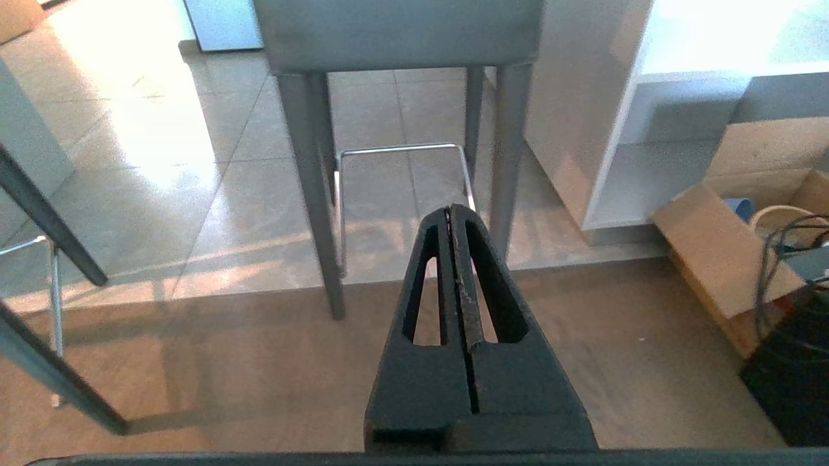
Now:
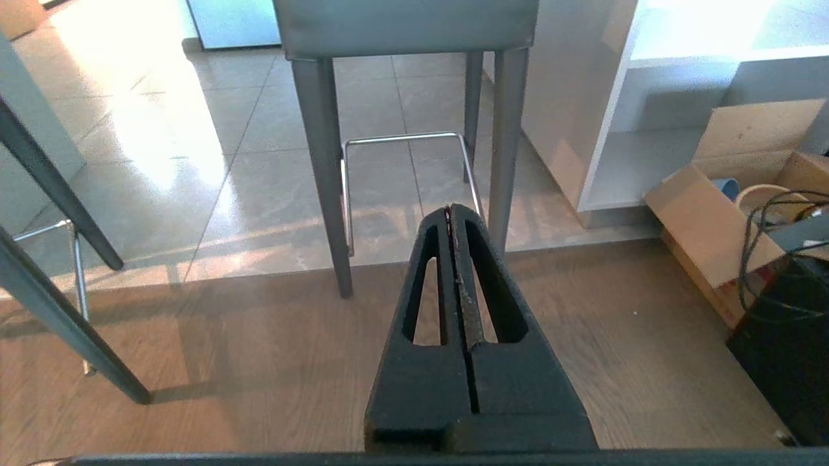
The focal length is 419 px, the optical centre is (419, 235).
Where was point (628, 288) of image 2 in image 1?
[634, 312]
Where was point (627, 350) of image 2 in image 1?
[634, 381]
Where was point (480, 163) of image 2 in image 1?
[480, 175]
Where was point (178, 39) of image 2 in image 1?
[175, 41]
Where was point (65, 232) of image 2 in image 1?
[45, 247]
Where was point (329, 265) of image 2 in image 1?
[320, 283]
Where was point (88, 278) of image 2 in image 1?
[69, 295]
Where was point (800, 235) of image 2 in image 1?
[821, 264]
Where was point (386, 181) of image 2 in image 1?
[384, 193]
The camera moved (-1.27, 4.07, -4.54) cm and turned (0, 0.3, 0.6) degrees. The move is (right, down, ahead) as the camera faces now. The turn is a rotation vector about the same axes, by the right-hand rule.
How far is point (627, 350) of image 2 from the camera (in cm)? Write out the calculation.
Match in image 1: (634, 381)
Lens distortion: small
Corrected for the turn = (634, 381) rotated by (0, -0.3, -0.6) degrees = (633, 378)
Disparity in y = 378 − 350 = 28 px
Pixels from centre = 378 − 235 = 143 px
Depth = (focal length × move down − pixels from centre × move ahead) / disparity = (419 × 4.07 − 143 × (-4.54)) / 28 = (1705.33 − (-649.22)) / 28 = 2354.55 / 28 = 84.1 cm
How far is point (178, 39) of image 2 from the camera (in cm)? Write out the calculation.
Match in image 1: (175, 41)
Lens distortion: small
Corrected for the turn = (175, 41) rotated by (0, -0.3, -0.6) degrees = (170, 43)
Disparity in x = 170 − 178 = -8 px, too small to triangulate
Depth ≈ 238.5 cm
